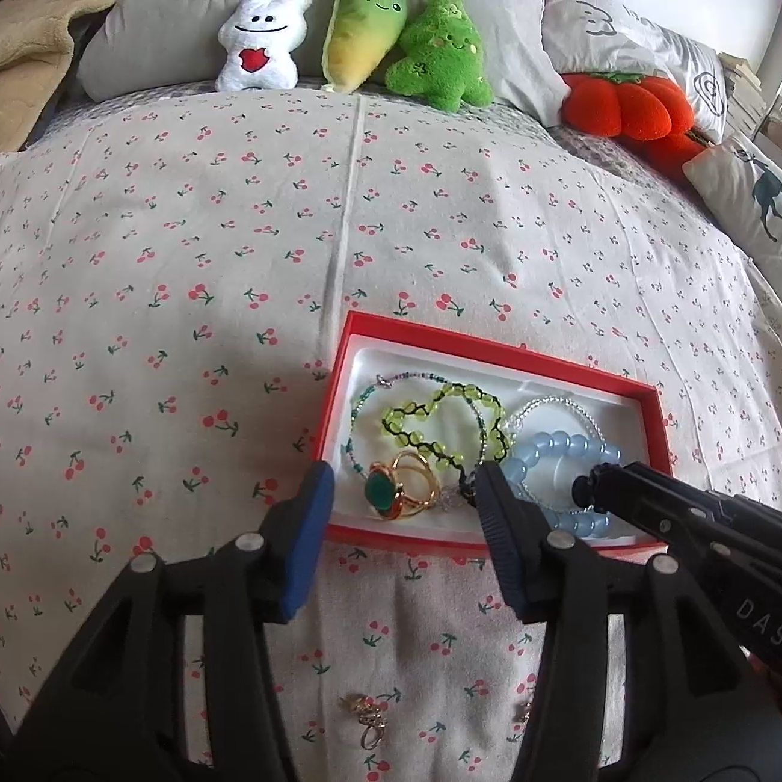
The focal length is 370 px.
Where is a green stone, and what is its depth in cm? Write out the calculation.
Pixel: (379, 489)
Endpoints: (367, 478), (393, 504)
Apparent size = sqrt((393 - 367)^2 + (504 - 478)^2) = 37 px
Actual size ≈ 1.4 cm
Distance = focal length * actual size / apparent size = 370 * 1.4 / 37 = 14.0 cm
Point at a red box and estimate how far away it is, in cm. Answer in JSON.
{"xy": [419, 340], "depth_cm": 17.2}
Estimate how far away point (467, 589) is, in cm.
16.2
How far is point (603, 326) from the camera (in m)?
0.273
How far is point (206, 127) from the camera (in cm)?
25.2
